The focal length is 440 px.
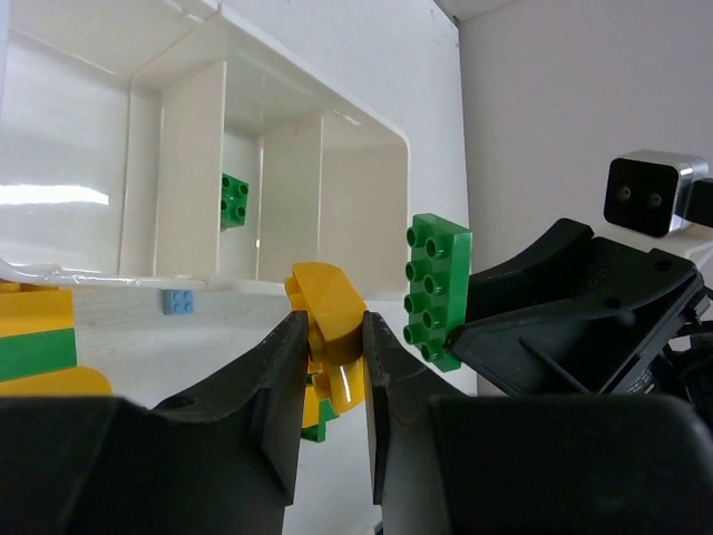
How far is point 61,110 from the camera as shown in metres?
0.236

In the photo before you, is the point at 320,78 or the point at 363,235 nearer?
the point at 320,78

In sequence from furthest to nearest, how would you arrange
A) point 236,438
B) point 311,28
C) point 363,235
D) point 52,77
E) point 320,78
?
point 311,28 → point 363,235 → point 320,78 → point 52,77 → point 236,438

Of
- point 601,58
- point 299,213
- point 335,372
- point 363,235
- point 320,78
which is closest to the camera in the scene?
point 335,372

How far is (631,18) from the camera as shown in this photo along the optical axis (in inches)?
25.26

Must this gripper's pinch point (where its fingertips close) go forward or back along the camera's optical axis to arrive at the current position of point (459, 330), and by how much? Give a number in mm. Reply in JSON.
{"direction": "forward", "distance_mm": 33}

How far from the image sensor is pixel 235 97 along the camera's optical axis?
290mm

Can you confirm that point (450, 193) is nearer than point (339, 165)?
No

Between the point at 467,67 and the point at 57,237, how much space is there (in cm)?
75.1

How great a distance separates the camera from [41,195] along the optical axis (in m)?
0.227

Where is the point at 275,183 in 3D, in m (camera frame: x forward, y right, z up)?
(0.338, -0.065, 0.070)

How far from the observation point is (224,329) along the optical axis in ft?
1.060

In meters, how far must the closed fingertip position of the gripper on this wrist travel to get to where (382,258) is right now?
0.229

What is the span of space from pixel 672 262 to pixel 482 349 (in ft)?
0.339

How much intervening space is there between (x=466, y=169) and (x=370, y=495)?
0.532 meters

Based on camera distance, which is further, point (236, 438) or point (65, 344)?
point (65, 344)

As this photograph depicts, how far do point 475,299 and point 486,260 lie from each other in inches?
22.94

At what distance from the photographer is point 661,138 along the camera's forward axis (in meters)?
0.627

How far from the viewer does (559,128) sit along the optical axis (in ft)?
2.305

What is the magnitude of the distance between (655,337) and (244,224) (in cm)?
27.3

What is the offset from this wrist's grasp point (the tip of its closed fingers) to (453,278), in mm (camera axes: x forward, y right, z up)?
(27, 44, 14)

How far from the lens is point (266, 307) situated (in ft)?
1.178

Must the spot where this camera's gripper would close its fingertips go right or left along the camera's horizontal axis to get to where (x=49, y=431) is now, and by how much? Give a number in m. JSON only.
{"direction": "left", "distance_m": 0.017}

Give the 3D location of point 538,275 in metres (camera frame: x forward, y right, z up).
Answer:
(0.236, 0.098, -0.001)

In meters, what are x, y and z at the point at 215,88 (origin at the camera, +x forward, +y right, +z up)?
(0.248, -0.082, 0.106)

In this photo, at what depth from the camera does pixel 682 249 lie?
0.228 metres

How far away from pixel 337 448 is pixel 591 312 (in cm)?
30.8
